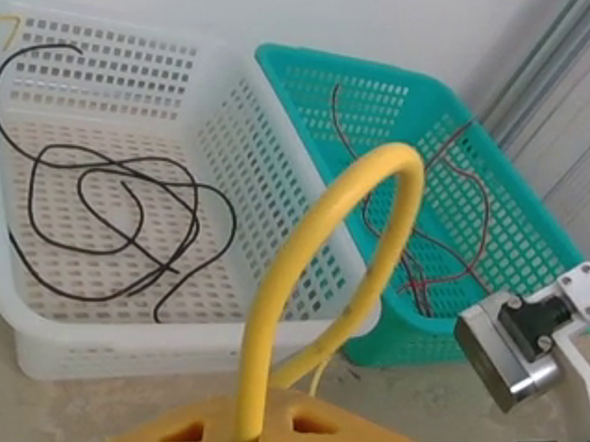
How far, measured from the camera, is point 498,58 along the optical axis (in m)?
1.024

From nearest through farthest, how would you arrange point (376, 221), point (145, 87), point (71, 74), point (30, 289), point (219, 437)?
point (219, 437)
point (30, 289)
point (71, 74)
point (145, 87)
point (376, 221)

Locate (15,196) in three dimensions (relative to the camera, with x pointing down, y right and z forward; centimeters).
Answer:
(-1.9, -22.2, 55.8)

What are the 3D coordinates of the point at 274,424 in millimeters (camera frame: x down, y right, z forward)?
(23, -2, 83)

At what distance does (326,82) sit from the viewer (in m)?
0.771

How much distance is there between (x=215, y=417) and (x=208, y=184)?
59.9 cm

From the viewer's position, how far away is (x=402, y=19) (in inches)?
35.91

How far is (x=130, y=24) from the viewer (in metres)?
0.636

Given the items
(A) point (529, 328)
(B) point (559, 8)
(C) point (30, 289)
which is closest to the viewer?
(A) point (529, 328)

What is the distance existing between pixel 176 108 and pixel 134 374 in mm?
300

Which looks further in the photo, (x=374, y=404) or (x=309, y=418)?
(x=374, y=404)

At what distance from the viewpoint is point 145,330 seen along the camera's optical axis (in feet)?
1.333

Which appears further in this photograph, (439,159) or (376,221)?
(439,159)

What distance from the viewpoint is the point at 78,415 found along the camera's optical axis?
0.468 m

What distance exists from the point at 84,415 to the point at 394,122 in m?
0.516

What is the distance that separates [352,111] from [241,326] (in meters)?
0.428

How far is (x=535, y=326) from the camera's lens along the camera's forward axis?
0.969 ft

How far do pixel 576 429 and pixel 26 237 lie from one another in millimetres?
405

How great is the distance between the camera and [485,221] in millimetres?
764

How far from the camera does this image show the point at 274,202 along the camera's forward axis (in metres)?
0.609

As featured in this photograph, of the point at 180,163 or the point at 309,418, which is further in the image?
the point at 180,163

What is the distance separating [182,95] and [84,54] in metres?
0.108

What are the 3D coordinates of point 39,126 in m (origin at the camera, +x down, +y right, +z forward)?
(-0.085, -0.230, 0.630)
